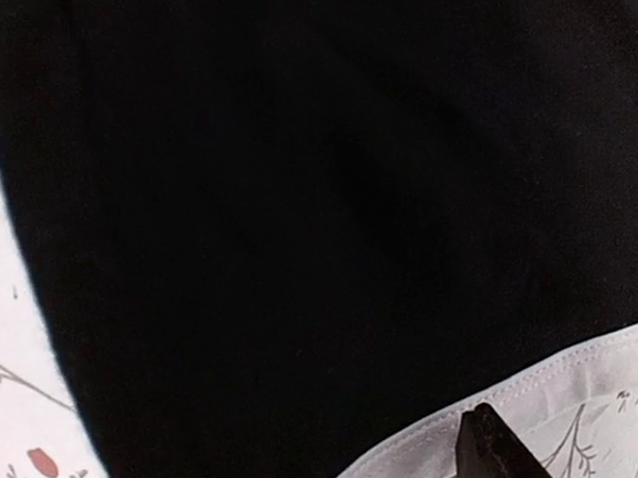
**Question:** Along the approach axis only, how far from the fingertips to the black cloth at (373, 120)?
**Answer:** 3.0 cm

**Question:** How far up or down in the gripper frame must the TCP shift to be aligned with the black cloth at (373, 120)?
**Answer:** up 5.6 cm

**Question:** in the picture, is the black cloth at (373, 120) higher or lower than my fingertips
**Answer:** higher

